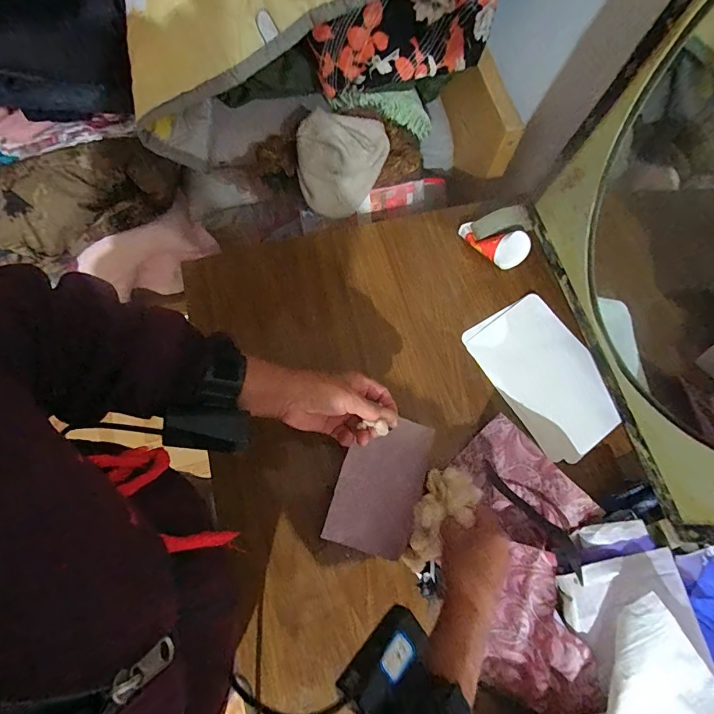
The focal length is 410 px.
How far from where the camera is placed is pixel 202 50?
48.4 centimetres

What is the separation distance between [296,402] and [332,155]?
37.2 centimetres

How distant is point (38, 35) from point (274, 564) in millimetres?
678

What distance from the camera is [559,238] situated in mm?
505

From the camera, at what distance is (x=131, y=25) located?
0.466 meters

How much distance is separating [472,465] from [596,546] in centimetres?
14.1

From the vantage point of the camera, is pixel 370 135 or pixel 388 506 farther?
pixel 370 135

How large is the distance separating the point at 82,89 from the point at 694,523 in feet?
2.918

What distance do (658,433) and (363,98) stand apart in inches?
23.18

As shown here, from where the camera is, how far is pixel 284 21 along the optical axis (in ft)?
1.573

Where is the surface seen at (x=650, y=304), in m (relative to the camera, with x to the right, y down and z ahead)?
(0.418, -0.075, 0.578)

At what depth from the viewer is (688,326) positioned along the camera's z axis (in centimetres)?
58.4

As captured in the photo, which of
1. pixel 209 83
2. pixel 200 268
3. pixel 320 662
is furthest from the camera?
pixel 200 268

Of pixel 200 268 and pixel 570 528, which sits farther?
pixel 200 268

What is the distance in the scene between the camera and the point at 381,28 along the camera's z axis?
0.499m

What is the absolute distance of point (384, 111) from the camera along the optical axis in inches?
25.04

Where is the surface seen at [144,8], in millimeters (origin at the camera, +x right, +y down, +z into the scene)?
(-235, -385, 450)

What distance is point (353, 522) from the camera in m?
0.454

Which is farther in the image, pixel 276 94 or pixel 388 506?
pixel 276 94

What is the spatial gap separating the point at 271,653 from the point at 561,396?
1.442 ft

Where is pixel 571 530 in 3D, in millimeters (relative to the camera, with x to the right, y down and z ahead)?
(225, 182, 426)

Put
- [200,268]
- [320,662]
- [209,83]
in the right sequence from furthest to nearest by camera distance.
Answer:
[200,268] > [209,83] > [320,662]

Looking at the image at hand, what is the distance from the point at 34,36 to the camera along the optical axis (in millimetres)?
490
